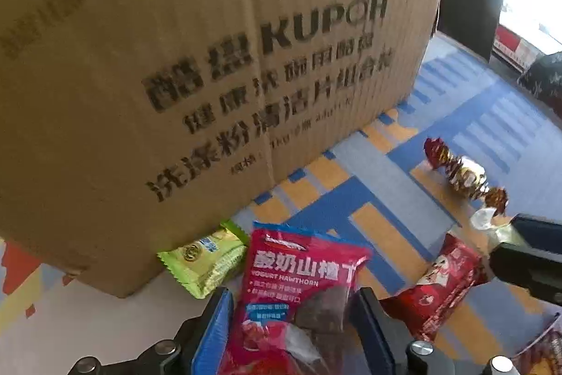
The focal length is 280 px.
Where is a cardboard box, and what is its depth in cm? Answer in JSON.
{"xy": [129, 72], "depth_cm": 5.4}
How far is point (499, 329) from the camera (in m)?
0.111
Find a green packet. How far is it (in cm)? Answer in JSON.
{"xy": [200, 266], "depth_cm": 12.2}
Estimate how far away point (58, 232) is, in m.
0.069
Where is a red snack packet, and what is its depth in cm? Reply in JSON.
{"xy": [282, 357], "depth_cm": 10.1}
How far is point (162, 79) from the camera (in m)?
0.063
